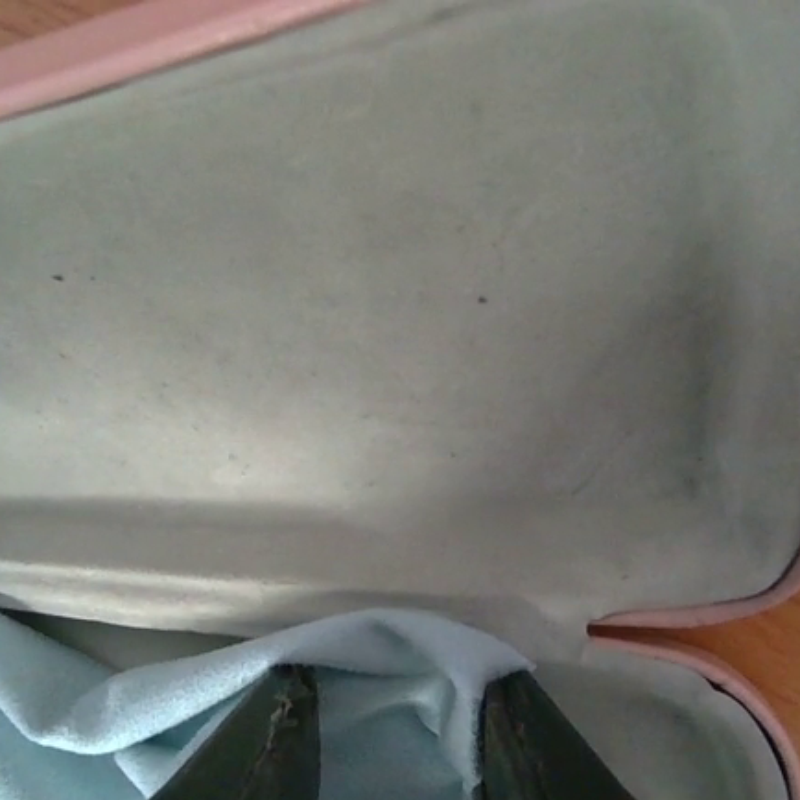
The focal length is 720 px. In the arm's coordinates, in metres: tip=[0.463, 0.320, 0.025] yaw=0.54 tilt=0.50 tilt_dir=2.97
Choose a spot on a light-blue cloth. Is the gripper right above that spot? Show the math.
Light-blue cloth: at (30, 745)
Where the gripper would land: (399, 684)
Gap right in the picture ≈ -0.057 m
Gap up in the picture ≈ -0.015 m
Picture right, in the arm's axes = (cos(yaw), sin(yaw)) = (cos(0.54), sin(0.54)) = (0.858, 0.514)
Picture up, in the arm's axes = (-sin(yaw), cos(yaw)) = (-0.514, 0.858)
Move = gap right × picture right + gap up × picture up = -0.057 × (0.858, 0.514) + (-0.015) × (-0.514, 0.858) = (-0.041, -0.042) m
New position = tip + move = (0.463, 0.320) + (-0.041, -0.042) = (0.422, 0.278) m
Distance to move = √((-0.041)² + (-0.042)²) = 0.059 m
Lined up (within 0.02 m)? 0.059 ≥ 0.02, so no
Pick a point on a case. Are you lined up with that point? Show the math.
Case: at (235, 317)
Where the gripper would land: (399, 684)
Gap right in the picture ≈ -0.022 m
Gap up in the picture ≈ 0.049 m
Picture right, in the arm's axes = (cos(yaw), sin(yaw)) = (cos(0.54), sin(0.54)) = (0.858, 0.514)
Picture up, in the arm's axes = (-sin(yaw), cos(yaw)) = (-0.514, 0.858)
Move = gap right × picture right + gap up × picture up = -0.022 × (0.858, 0.514) + 0.049 × (-0.514, 0.858) = (-0.044, 0.031) m
New position = tip + move = (0.463, 0.320) + (-0.044, 0.031) = (0.419, 0.351) m
Distance to move = √((-0.044)² + 0.031²) = 0.054 m
Lined up (within 0.02 m)? 0.054 ≥ 0.02, so no
